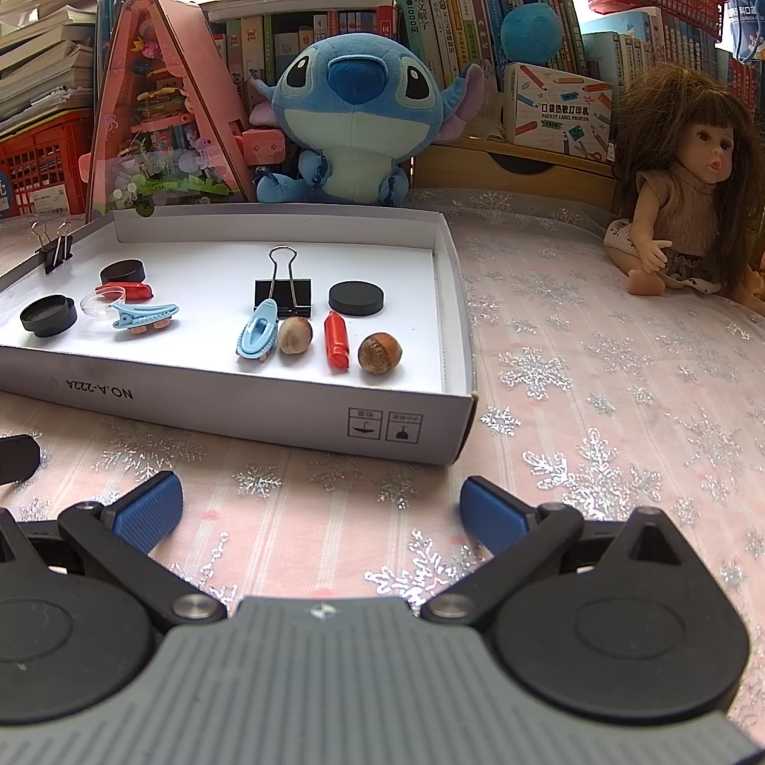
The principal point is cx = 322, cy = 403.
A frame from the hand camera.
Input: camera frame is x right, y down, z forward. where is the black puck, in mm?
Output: (18, -44, 256)
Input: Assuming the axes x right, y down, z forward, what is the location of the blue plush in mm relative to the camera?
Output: (28, -207, 302)
